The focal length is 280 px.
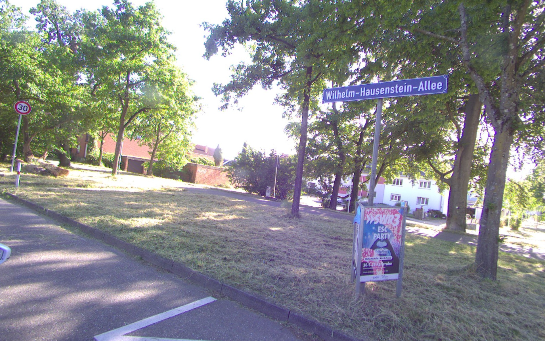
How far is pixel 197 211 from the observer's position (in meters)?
9.01

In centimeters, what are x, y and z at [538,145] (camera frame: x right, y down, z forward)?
(1330, -161, 1410)

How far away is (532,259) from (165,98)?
61.7 ft

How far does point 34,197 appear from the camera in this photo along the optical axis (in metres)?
7.84

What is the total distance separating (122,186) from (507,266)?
1560 centimetres

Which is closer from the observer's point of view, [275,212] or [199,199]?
[275,212]

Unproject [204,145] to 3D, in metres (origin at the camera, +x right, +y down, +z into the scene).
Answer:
(-19.33, -8.83, 78.60)

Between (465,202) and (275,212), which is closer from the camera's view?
(275,212)

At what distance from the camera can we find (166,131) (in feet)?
101

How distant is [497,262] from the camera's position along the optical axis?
15.3ft

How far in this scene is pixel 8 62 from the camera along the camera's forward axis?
16491 millimetres

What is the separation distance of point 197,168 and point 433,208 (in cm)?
3715

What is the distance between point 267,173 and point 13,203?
729 inches

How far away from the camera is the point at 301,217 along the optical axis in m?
10.5

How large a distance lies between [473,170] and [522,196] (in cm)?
304

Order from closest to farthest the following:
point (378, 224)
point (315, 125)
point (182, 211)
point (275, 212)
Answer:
1. point (378, 224)
2. point (182, 211)
3. point (275, 212)
4. point (315, 125)

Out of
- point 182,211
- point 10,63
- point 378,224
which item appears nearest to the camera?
point 378,224

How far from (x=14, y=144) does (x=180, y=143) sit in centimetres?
1390

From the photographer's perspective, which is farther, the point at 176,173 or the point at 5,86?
the point at 176,173

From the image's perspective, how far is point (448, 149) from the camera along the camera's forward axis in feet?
55.9

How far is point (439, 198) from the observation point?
4442cm

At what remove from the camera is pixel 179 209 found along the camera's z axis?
8.75m

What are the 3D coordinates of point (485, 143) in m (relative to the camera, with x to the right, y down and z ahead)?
(13.49, -2.13, 17.82)
